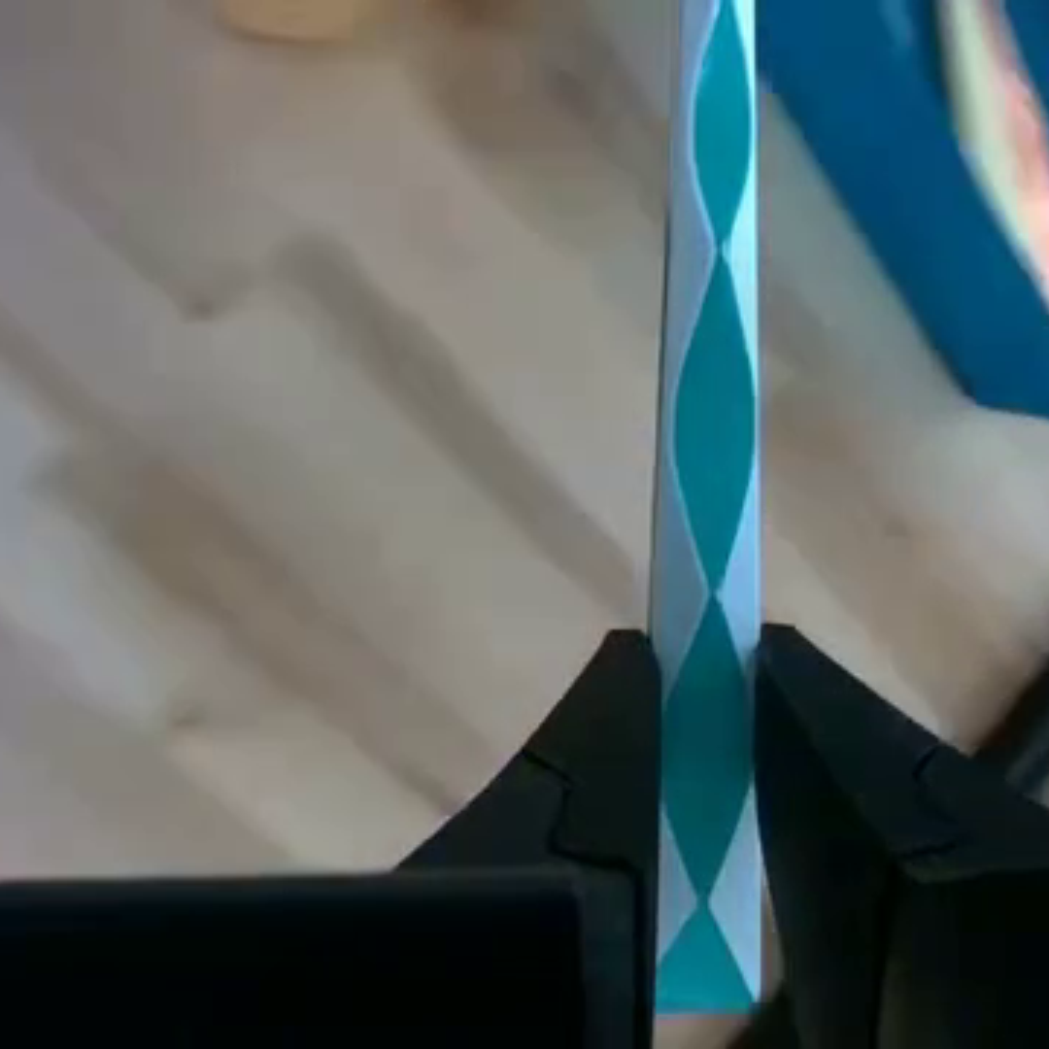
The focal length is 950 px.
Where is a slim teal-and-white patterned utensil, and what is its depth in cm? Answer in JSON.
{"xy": [706, 383], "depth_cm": 10.0}
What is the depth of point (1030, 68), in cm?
33.7
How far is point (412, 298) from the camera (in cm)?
27.4
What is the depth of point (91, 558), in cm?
25.1
